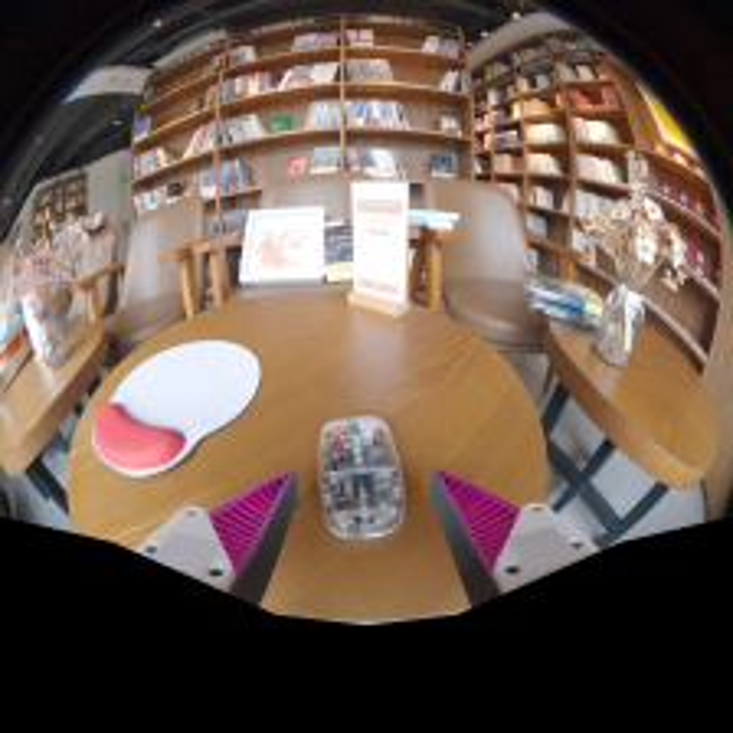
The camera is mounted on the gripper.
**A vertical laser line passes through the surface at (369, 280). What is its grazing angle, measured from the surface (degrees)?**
2

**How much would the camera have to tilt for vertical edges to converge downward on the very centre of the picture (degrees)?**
55

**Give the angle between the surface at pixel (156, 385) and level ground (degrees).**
1

